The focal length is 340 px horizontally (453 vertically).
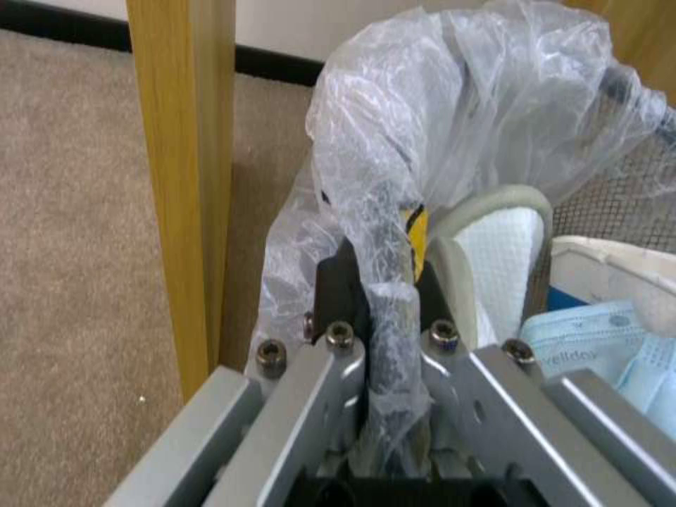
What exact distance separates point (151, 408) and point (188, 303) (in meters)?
0.198

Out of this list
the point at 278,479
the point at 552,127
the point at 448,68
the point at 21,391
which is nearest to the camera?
the point at 278,479

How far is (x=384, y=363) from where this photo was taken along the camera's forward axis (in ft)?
0.310

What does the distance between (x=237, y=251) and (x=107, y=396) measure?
0.689ft

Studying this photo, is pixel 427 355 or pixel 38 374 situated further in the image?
pixel 38 374

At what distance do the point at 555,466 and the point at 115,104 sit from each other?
2.330 ft

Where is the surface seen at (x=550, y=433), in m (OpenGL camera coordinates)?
(0.041, -0.025, -0.065)

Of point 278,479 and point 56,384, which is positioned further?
point 56,384

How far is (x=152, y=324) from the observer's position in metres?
0.415

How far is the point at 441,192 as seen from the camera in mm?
168

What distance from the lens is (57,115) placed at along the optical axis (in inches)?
21.29

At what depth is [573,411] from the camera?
7.5 centimetres

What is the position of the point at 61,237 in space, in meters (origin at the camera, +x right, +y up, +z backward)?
(-0.356, 0.018, -0.438)

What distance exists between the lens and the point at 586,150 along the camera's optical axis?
0.178m

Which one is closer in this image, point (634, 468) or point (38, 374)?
point (634, 468)

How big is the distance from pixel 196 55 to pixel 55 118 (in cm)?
54.5

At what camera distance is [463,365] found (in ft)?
0.279

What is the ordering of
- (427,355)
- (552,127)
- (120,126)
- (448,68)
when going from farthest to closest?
(120,126)
(552,127)
(448,68)
(427,355)

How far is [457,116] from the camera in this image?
5.68 inches

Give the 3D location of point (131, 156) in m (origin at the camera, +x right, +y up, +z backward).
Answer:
(-0.325, 0.118, -0.538)

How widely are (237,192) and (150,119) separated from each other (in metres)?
0.412

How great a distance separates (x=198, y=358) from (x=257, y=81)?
59.4cm

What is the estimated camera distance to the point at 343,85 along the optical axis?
0.121 metres
